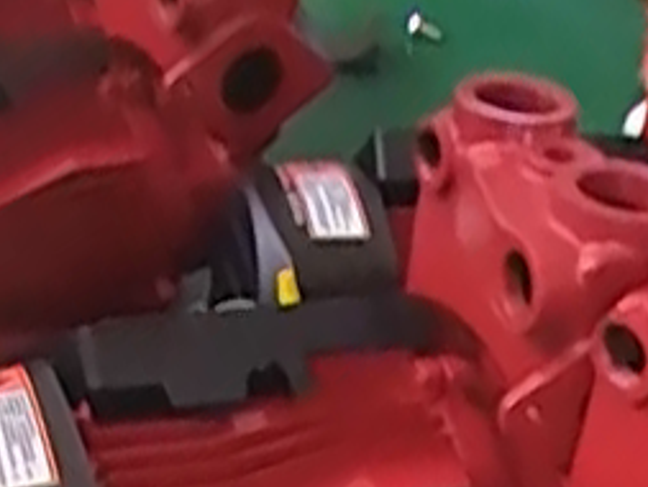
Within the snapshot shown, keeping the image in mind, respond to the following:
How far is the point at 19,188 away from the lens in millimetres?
655

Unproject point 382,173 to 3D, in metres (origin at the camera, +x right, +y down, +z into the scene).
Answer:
(0.023, -0.027, 0.636)

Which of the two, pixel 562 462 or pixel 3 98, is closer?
pixel 562 462

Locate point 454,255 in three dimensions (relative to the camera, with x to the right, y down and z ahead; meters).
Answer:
(0.044, 0.004, 0.551)

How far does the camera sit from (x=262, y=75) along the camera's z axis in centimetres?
66.6

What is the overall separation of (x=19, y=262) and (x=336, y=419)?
19.5 cm

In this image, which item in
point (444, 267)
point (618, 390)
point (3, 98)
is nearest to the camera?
point (618, 390)

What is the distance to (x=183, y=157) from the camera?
0.702 m

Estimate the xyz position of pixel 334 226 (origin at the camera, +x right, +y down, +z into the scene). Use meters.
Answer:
(0.004, -0.006, 0.627)

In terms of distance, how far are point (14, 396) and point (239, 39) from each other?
0.701ft

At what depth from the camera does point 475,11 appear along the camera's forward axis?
1.126 m

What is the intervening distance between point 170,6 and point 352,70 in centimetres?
35.5

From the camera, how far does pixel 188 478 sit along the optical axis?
50.2cm

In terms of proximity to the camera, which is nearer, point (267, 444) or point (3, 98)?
point (267, 444)

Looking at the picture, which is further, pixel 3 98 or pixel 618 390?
pixel 3 98

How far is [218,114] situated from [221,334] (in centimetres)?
17.8

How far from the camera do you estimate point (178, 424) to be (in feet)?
1.687

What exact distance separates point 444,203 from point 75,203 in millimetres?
195

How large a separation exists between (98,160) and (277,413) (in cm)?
20.2

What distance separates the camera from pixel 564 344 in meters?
0.484

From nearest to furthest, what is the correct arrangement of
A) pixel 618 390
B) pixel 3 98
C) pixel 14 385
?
1. pixel 618 390
2. pixel 14 385
3. pixel 3 98

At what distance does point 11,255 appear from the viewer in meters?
0.657

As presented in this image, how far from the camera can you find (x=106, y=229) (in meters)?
0.690
